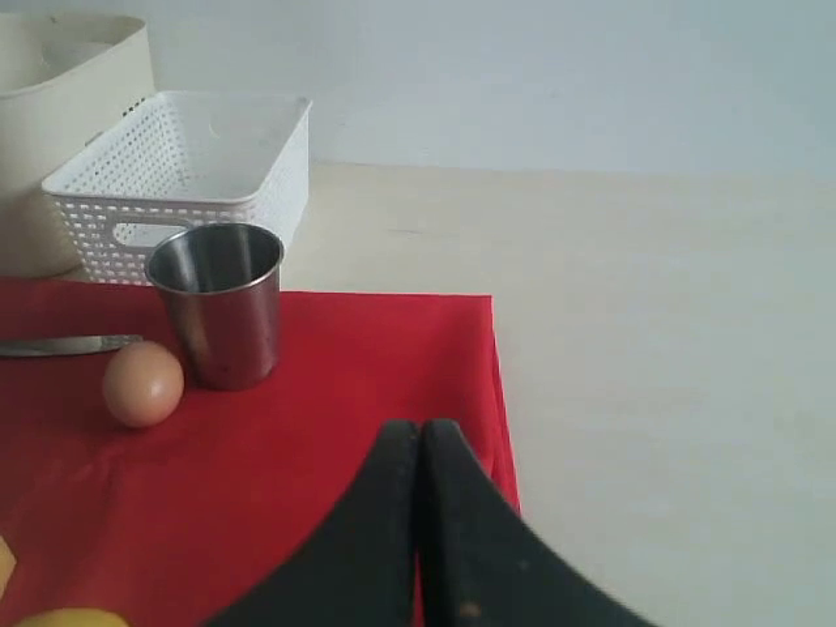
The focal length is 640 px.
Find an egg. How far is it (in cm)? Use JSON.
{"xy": [144, 375], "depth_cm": 35.8}
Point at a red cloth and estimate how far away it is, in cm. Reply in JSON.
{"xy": [152, 525], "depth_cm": 32.0}
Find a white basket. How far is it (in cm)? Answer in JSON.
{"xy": [192, 160], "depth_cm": 62.6}
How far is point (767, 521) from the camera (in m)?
0.334
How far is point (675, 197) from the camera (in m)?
0.629
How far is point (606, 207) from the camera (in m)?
0.613
